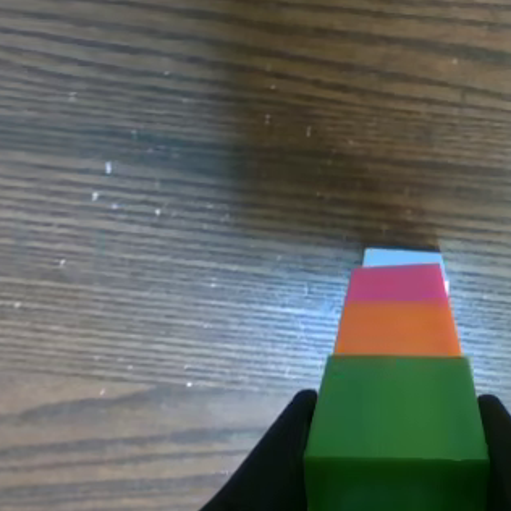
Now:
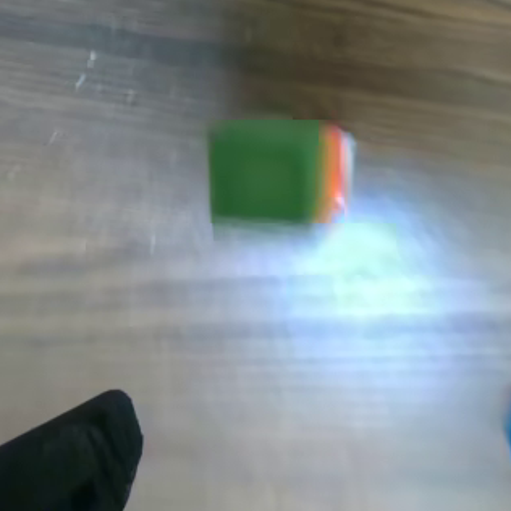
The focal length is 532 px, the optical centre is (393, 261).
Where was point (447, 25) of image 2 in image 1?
out of view
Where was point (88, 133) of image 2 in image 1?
[104, 259]
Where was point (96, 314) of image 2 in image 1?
[121, 465]
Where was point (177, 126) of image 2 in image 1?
[215, 249]
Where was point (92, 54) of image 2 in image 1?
[107, 165]
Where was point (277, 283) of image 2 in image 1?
hidden
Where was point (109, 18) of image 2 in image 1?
[127, 119]
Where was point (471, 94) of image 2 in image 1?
out of view
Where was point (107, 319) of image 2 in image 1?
[134, 470]
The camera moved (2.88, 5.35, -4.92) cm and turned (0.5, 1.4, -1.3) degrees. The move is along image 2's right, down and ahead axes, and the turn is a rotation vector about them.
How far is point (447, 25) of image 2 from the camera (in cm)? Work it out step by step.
In image 1: out of view, so can't triangulate
Depth ≈ 21.7 cm
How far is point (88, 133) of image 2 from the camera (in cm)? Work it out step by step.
In image 1: (104, 259)
Lens distortion: small
Corrected for the turn = (104, 259) rotated by (-0.5, -1.4, 1.3) degrees = (87, 257)
Shift in y = 257 − 133 = 124 px
Pixels from centre = 257 − 261 = -4 px
Depth = (focal length × move down − pixels from centre × move ahead) ÷ shift = (532 × 5.35 − (-4) × (-4.92)) ÷ 124 = (2846.2 − 19.68) ÷ 124 = 2826.52 ÷ 124 = 22.8 cm
